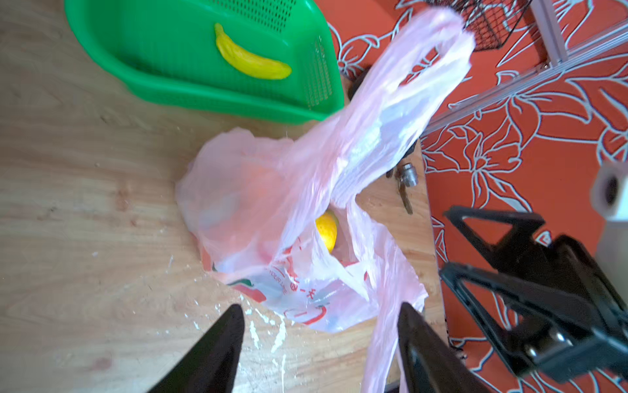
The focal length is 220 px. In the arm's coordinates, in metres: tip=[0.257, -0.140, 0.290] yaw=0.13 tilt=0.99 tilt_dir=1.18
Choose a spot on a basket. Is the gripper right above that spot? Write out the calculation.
Basket: pixel (149, 40)
Going straight down, the gripper lands at: (194, 288)
Gap right in the image ≈ -0.118 m
Gap up in the image ≈ 0.329 m
Image right, in the arm's axes = (cos(yaw), sin(yaw)) = (cos(0.13), sin(0.13)) = (0.992, 0.130)
Image up, in the arm's axes = (-sin(yaw), cos(yaw)) = (-0.130, 0.992)
Move = gap right × image right + gap up × image up = -0.118 × (0.992, 0.130) + 0.329 × (-0.130, 0.992) = (-0.160, 0.311) m
New position = tip + move = (0.257, -0.140) + (-0.160, 0.311) = (0.097, 0.171) m
Length of the move = √((-0.160)² + 0.311²) = 0.350 m
Lined up (within 0.02 m)? 0.350 ≥ 0.02, so no
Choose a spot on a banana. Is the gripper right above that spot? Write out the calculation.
Banana: pixel (260, 67)
Going straight down, the gripper lands at: (194, 288)
Gap right in the image ≈ 0.044 m
Gap up in the image ≈ 0.358 m
Image right, in the arm's axes = (cos(yaw), sin(yaw)) = (cos(0.13), sin(0.13)) = (0.992, 0.130)
Image up, in the arm's axes = (-sin(yaw), cos(yaw)) = (-0.130, 0.992)
Move = gap right × image right + gap up × image up = 0.044 × (0.992, 0.130) + 0.358 × (-0.130, 0.992) = (-0.003, 0.361) m
New position = tip + move = (0.257, -0.140) + (-0.003, 0.361) = (0.254, 0.221) m
Length of the move = √((-0.003)² + 0.361²) = 0.361 m
Lined up (within 0.02 m)? 0.361 ≥ 0.02, so no
